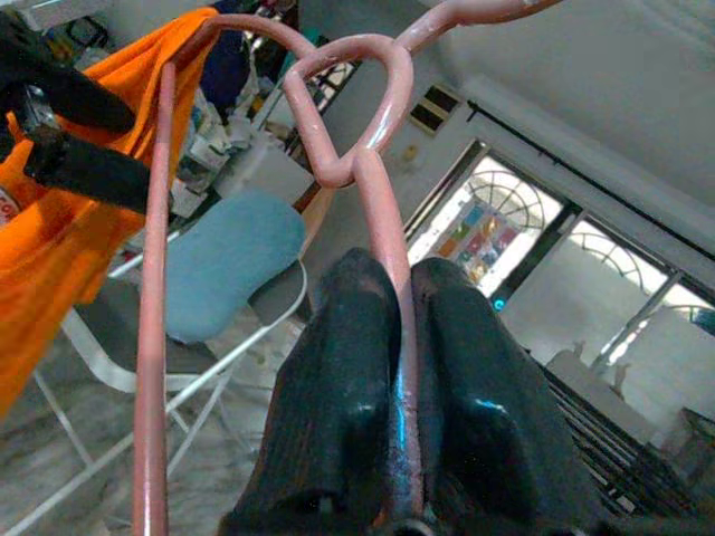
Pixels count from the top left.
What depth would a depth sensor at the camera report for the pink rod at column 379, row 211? About 9.7 cm
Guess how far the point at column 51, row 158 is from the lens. About 21.2 cm
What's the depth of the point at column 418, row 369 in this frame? About 7.6 cm
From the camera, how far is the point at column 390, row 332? About 7.2 cm
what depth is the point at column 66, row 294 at About 29.2 cm
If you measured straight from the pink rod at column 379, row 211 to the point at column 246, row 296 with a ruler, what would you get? About 102.9 cm
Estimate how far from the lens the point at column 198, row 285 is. About 106.9 cm
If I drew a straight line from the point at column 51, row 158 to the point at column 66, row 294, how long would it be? About 11.5 cm
